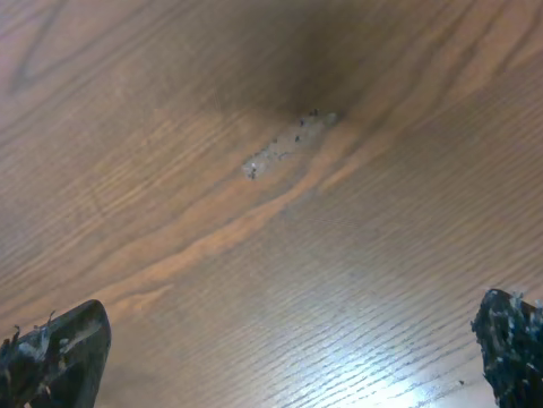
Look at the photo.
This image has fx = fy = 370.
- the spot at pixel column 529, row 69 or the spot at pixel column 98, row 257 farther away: spot at pixel column 98, row 257
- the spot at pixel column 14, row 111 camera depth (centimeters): 35
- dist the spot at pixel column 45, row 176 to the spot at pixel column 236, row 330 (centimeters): 22
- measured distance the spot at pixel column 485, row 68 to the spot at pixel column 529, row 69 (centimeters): 3
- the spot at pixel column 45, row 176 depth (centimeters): 34
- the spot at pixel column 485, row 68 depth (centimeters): 25
